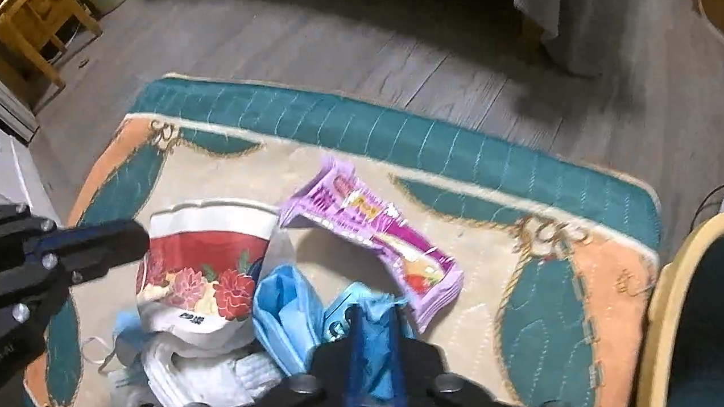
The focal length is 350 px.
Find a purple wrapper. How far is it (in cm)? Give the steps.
Position in the image: (373, 231)
Opposite edges: (305, 186), (448, 304)
Span in pixels = √((448 - 305)² + (304 - 186)²) = 185 px
Physical span ≈ 11.1 cm
Distance = focal length · physical span / span in pixels = 350 · 11.1 / 185 = 21.0 cm
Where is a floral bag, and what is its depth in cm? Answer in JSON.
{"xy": [198, 269], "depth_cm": 16.2}
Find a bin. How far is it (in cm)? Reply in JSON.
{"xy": [658, 316], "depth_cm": 15.8}
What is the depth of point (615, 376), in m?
0.167
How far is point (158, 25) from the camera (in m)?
0.779
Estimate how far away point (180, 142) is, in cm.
27.0
